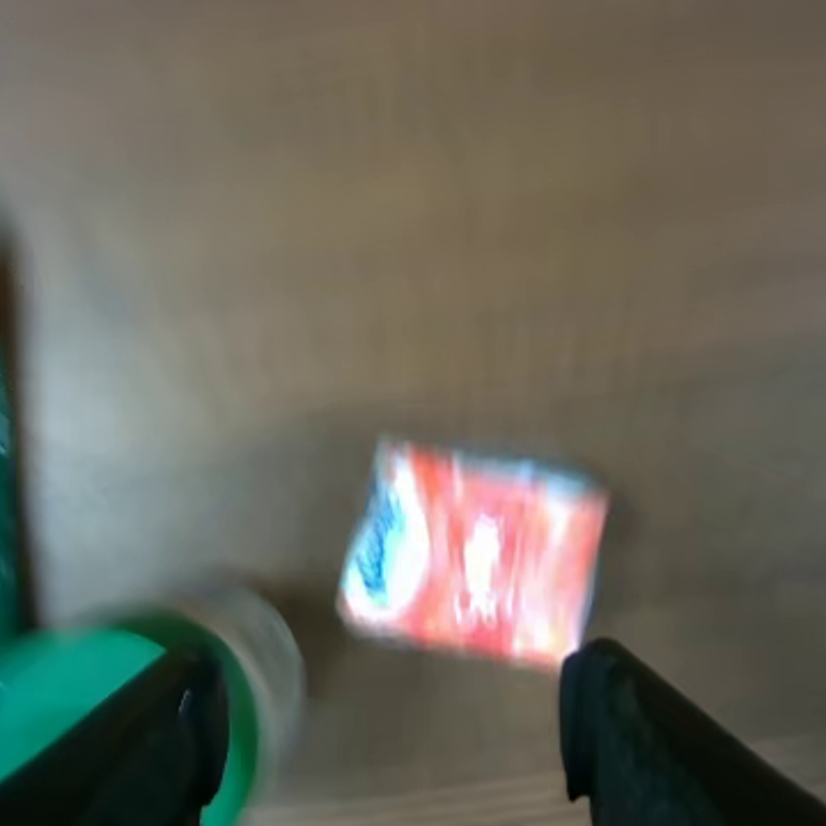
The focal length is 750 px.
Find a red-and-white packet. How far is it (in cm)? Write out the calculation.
Pixel: (476, 551)
Edge pixels: (453, 653), (491, 457)
Size in the image = sqrt((491 - 453)**2 + (653 - 457)**2) = 200 px
Real size ~ 6.8 cm
Depth = focal length * real size / size in the image = 750 * 6.8 / 200 = 25.5 cm
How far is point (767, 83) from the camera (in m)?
0.271
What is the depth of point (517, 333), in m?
0.267
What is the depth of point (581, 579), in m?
0.233
